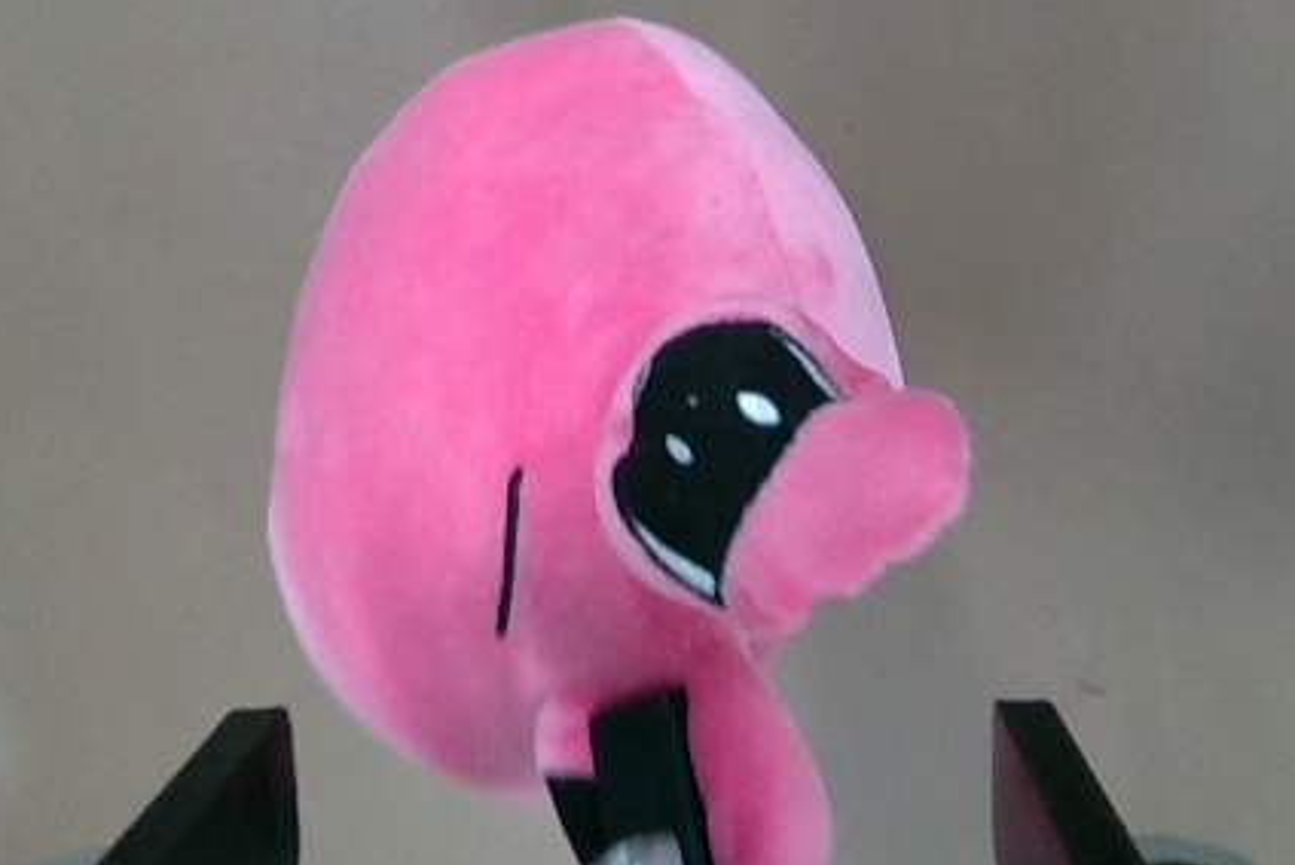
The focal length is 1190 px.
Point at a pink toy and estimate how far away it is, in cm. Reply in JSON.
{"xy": [603, 426], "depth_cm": 16.0}
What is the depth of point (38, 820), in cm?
62.5
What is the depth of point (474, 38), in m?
0.527
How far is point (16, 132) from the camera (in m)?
0.520
